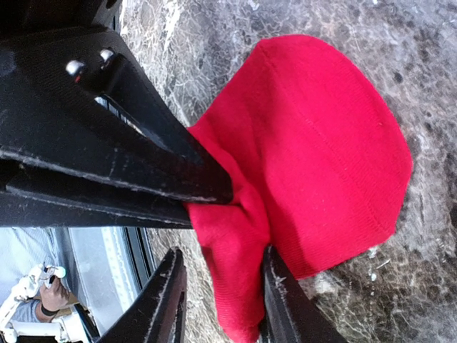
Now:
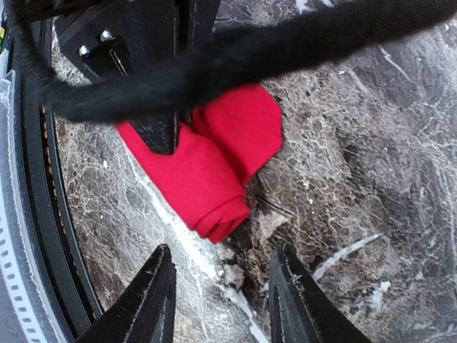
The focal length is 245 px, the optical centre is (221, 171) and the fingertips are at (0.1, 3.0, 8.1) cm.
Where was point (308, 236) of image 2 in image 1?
[356, 321]
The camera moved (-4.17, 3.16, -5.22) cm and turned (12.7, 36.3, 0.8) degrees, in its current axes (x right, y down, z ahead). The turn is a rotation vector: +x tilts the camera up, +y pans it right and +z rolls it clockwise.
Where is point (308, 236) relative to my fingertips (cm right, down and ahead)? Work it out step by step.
Same point in image 1: (356, 321)
Lens distortion: too large to triangulate
Estimated depth ≈ 11.9 cm
Right of the camera ≈ 4.5 cm
Down from the camera ≈ 3.4 cm
From the fingertips = (right, down, depth) - fingertips = (4.5, 3.4, 11.9) - (0.1, 3.0, 8.1) = (4.4, 0.4, 3.8) cm
Between the fingers? no
